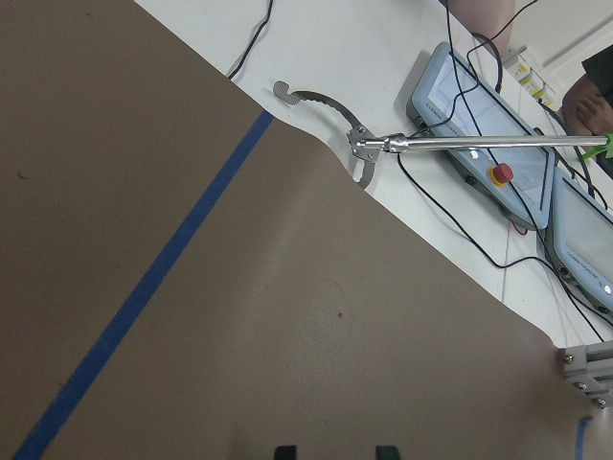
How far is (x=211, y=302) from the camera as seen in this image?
0.26m

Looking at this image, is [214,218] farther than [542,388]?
No

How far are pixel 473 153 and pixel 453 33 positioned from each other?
330 mm

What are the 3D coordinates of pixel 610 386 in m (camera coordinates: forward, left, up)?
(0.412, -0.283, -0.144)

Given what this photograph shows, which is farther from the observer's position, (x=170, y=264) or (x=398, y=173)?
(x=398, y=173)

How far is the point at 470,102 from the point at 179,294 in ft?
2.06

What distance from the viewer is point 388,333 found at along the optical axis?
13.04 inches

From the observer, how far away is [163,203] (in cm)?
27.1

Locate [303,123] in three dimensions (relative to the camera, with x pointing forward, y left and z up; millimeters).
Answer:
(527, 5, 129)

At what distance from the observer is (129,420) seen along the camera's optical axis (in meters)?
0.22

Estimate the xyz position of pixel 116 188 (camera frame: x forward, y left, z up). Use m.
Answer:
(0.259, 0.111, 0.026)

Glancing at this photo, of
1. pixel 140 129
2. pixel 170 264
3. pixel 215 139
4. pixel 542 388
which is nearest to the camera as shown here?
pixel 170 264

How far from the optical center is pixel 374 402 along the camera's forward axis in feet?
0.98

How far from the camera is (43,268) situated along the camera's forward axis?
8.72 inches

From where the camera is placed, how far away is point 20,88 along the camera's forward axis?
0.25 meters

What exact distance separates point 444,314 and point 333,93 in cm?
33.7

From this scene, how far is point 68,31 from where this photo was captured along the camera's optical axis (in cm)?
28.1

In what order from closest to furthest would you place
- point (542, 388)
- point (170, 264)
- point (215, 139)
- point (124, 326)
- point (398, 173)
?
point (124, 326) → point (170, 264) → point (215, 139) → point (542, 388) → point (398, 173)

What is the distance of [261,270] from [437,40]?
69.2 cm

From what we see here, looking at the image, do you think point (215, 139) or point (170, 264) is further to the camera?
point (215, 139)

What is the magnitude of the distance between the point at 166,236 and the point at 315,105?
1.115 feet

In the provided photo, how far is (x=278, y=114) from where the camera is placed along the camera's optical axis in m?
0.51

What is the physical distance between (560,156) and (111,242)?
897 millimetres
